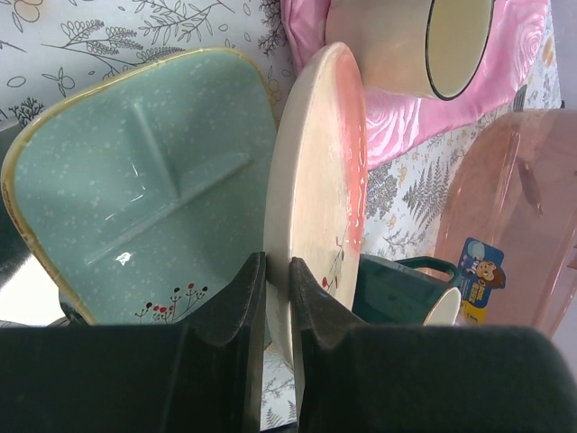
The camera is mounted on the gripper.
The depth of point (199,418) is 0.046 metres.
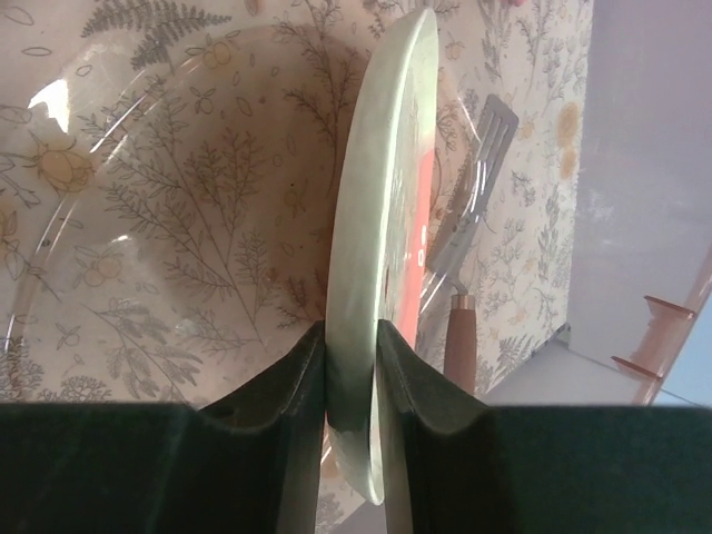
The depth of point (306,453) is 0.081 metres.
